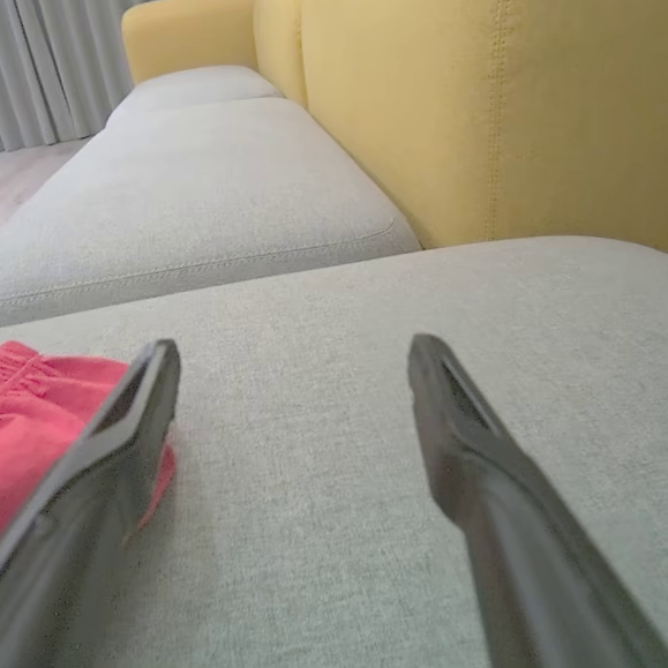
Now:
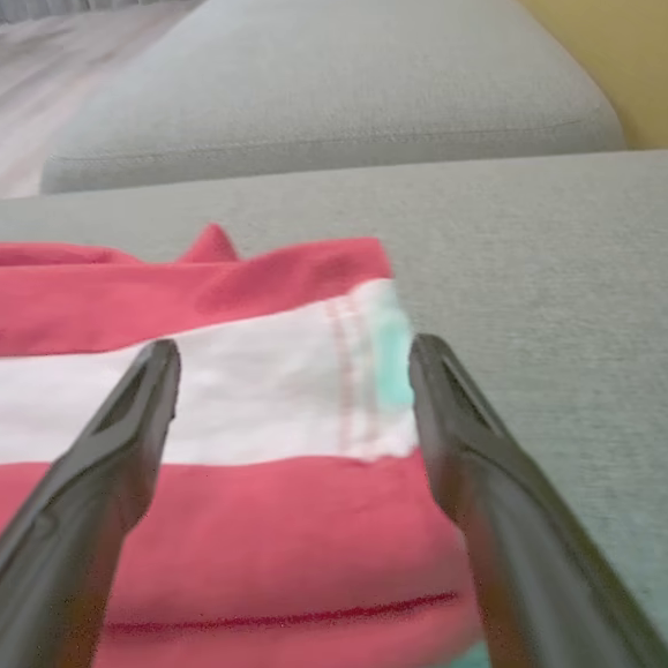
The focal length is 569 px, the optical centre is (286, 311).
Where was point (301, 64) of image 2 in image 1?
[165, 207]
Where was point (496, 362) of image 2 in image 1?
[303, 399]
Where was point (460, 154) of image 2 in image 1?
[297, 266]
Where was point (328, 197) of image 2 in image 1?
[191, 310]
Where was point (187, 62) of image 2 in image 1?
[66, 213]
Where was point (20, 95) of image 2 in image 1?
out of view
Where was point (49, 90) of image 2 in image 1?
out of view
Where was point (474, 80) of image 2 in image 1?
[301, 210]
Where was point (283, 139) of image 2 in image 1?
[156, 269]
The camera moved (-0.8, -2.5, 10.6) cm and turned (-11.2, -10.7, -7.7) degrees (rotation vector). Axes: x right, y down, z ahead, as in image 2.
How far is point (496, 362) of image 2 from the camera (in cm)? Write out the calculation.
Same point in image 1: (303, 399)
Lens distortion: small
With the camera's turn undone = (303, 399) rotated by (11.2, 10.7, 7.7) degrees = (406, 297)
Parallax in x = 406 - 496 = -90 px
Pixels from centre = 406 - 286 = 120 px
Depth = (focal length * move right - pixels from centre * move ahead) / parallax = (569 * (-0.8) - 120 * 10.6) / (-90) = (-455.2 - 1272) / (-90) = -1727.2 / (-90) = 19.2 cm
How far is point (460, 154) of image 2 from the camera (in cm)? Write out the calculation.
Same point in image 1: (297, 266)
Lens distortion: small
With the camera's turn undone = (297, 266) rotated by (11.2, 10.7, 7.7) degrees = (421, 158)
Parallax in x = 421 - 460 = -39 px
Pixels from centre = 421 - 286 = 135 px
Depth = (focal length * move right - pixels from centre * move ahead) / parallax = (569 * (-0.8) - 135 * 10.6) / (-39) = (-455.2 - 1431) / (-39) = -1886.2 / (-39) = 48.4 cm
